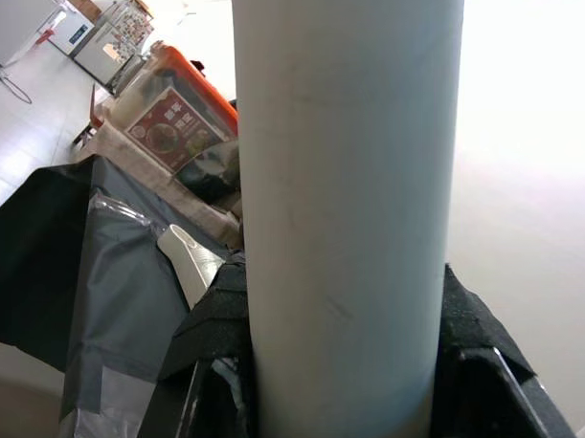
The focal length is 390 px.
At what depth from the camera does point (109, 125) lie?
1.024 m

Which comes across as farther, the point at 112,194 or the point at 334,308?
the point at 112,194

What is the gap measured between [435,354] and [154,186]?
112.6 cm

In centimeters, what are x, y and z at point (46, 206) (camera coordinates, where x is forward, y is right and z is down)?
(75.1, -47.8, -2.5)

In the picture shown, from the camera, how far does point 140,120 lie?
1067 millimetres

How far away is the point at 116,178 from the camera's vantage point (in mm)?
704

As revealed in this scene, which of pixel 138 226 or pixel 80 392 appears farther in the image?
pixel 138 226

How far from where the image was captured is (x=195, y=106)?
111.1 centimetres

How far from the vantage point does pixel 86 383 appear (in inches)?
11.11

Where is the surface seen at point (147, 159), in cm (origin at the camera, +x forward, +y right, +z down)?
(107.8, -40.3, -16.6)

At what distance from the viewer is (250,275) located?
6.0 centimetres

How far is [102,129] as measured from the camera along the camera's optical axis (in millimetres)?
999

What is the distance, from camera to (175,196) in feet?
3.715

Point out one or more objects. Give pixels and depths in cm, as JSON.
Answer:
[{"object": "leg", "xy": [348, 180], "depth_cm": 5.6}]

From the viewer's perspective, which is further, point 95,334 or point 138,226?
point 138,226

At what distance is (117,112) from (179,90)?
0.183 metres

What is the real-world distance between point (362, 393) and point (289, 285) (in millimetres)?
19

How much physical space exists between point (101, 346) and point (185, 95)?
2.968 feet
